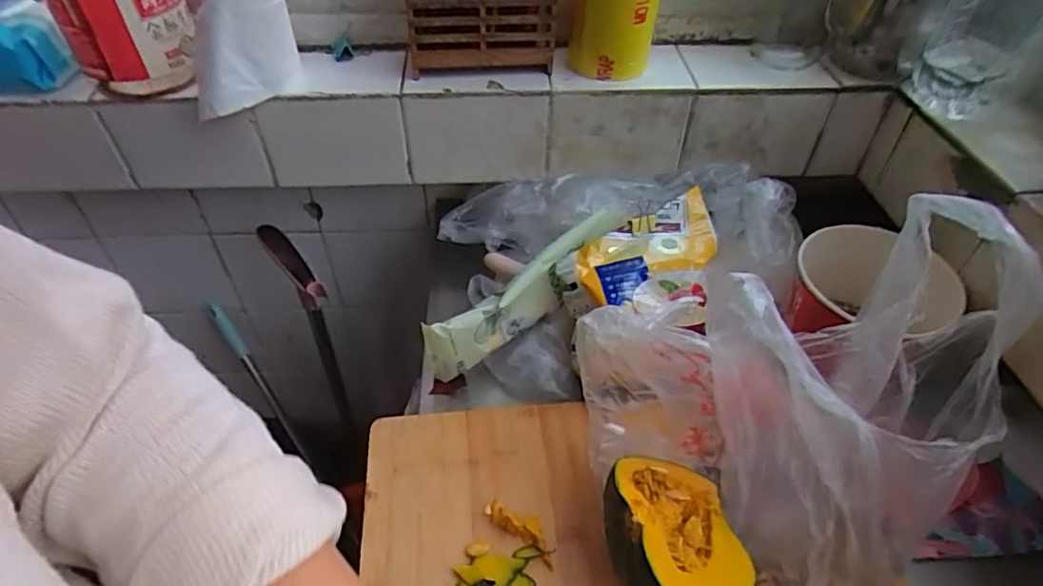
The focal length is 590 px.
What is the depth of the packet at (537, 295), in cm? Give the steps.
Opposite edges: (424, 352), (626, 220)
True size ≈ 23.4 cm
Size in the image = sqrt((626 - 424)^2 + (352 - 220)^2) = 241 px
Distance from the camera = focal length * true size / size in the image = 590 * 23.4 / 241 = 57.3 cm
